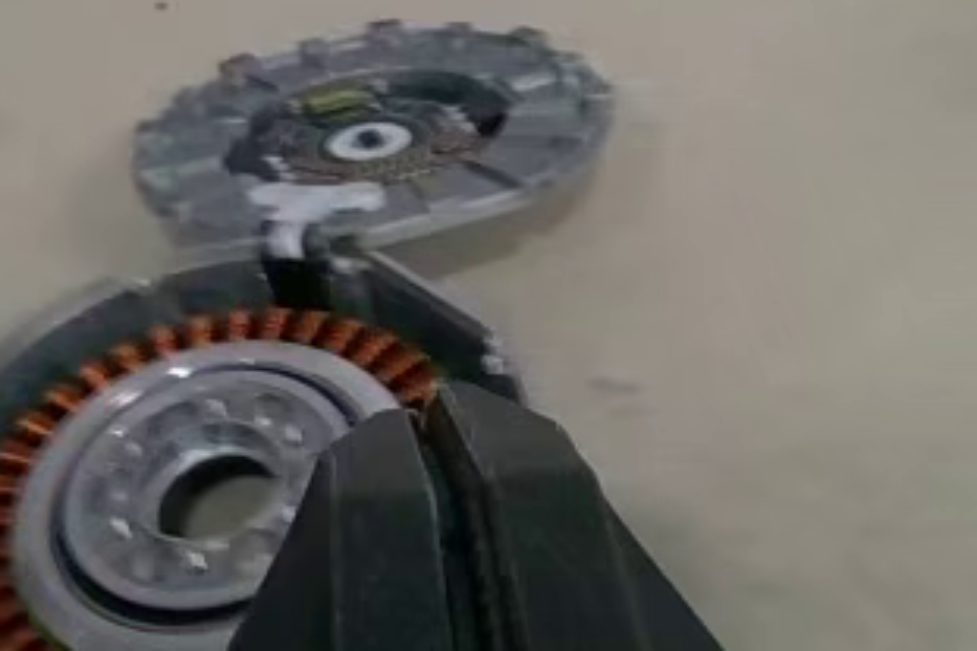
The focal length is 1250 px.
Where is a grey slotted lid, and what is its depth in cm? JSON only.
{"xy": [387, 133], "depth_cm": 21.2}
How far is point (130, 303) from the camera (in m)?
0.170
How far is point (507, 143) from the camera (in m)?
0.202
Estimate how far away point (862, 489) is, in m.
0.148
